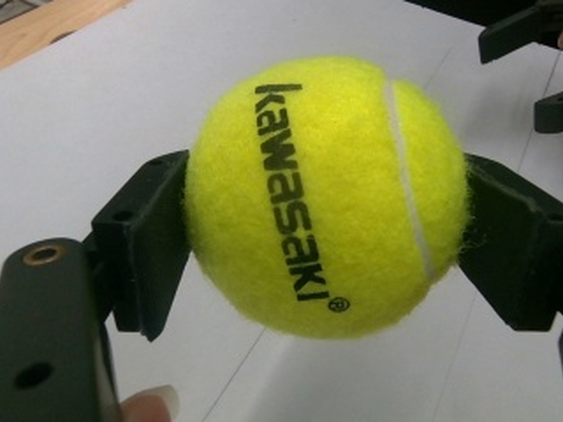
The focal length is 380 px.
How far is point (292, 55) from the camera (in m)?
0.350
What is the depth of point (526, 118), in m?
0.324
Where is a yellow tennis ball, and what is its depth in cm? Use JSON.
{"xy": [326, 183], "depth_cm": 7.5}
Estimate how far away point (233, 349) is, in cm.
19.3
